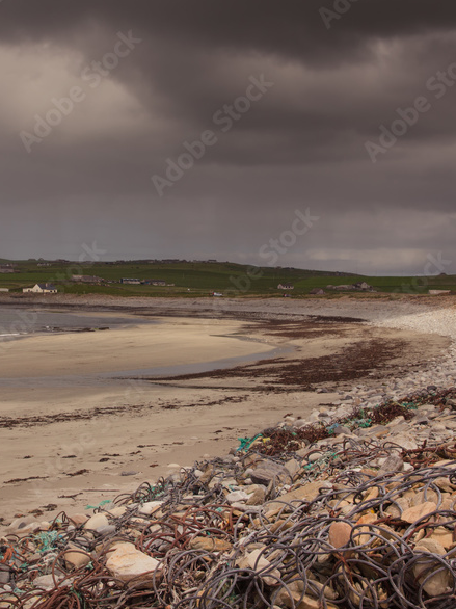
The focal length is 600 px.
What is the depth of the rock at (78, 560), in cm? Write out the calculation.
Opposite edges: (62, 558), (91, 558)
Real size: about 26.2 cm
Apparent size = 91 - 62 = 29 px
Distance = focal length * real size / apparent size = 600 * 26.2 / 29 = 542.1 cm
